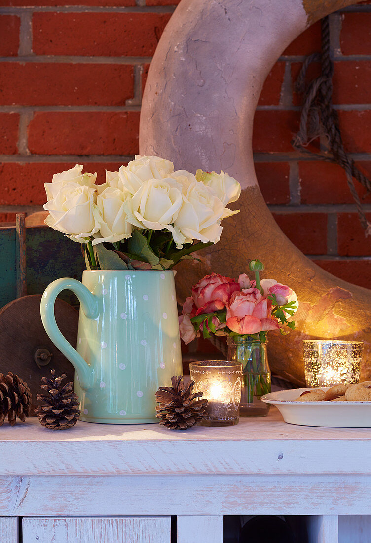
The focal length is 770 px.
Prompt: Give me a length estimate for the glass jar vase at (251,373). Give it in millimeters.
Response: It measures roughly 109 mm.

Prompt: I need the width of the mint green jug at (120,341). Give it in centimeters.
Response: 19.7 cm or so.

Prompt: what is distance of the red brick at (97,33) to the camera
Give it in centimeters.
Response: The red brick at (97,33) sits about 135.0 cm away.

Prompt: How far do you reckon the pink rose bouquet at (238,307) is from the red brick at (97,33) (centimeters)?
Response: roughly 61.4 cm

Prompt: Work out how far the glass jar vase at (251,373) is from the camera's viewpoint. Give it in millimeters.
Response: About 1058 mm from the camera.

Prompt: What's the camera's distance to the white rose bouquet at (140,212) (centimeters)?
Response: I'd say 95.6 cm.

